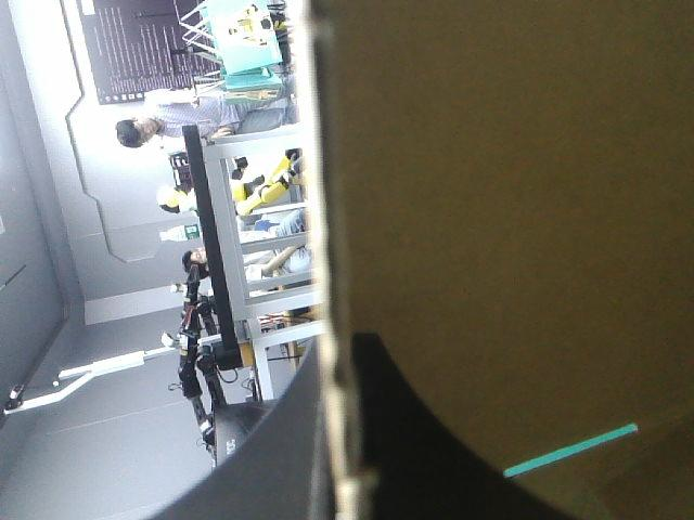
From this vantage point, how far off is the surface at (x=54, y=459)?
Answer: 12.3 ft.
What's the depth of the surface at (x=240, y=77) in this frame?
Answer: 10.5 ft.
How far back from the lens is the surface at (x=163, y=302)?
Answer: 18.8 ft.
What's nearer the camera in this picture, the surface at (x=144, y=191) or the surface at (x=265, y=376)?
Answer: The surface at (x=265, y=376).
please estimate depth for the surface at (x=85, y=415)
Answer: 13.7 ft.
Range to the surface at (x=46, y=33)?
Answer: 15.8 ft.
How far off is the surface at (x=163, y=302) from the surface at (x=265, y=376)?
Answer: 12.9 ft.
